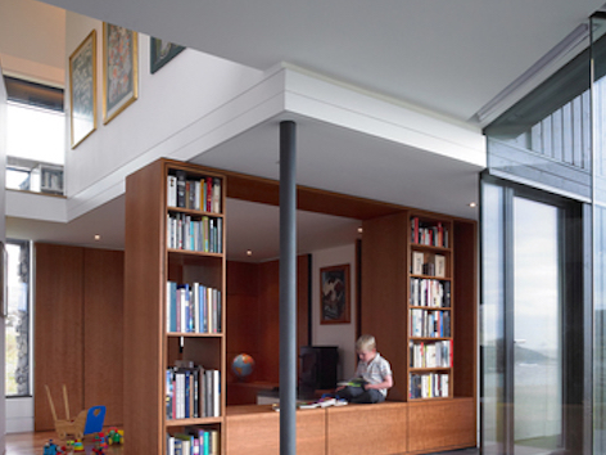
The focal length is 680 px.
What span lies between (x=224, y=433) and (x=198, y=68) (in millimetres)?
2968

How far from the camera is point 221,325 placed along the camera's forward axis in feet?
18.5

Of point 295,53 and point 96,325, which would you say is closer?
point 295,53

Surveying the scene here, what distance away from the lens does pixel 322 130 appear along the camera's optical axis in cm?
461

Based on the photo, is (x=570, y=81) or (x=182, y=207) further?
(x=182, y=207)

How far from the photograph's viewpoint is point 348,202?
22.0 feet

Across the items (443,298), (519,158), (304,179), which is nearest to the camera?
(519,158)

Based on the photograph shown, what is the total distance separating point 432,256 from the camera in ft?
23.9

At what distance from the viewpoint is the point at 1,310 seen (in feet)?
24.5

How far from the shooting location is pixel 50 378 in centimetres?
957

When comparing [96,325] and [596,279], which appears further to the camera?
[96,325]

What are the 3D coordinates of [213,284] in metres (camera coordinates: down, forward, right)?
(0.49, 5.75, -0.75)

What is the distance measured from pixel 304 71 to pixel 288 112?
29 centimetres

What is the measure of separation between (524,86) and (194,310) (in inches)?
120

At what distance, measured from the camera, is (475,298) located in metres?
7.24

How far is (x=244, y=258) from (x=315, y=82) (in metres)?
7.41

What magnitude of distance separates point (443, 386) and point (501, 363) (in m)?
1.85

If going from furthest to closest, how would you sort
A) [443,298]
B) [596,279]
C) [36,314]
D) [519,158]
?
[36,314] → [443,298] → [519,158] → [596,279]

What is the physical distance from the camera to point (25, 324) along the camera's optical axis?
31.6 ft

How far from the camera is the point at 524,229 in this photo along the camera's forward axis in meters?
5.10

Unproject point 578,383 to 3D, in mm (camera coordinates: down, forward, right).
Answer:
(965, 4134, 1703)

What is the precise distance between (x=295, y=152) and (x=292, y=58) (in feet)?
2.39

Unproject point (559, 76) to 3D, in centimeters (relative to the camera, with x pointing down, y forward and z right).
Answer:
(-95, 433, 163)
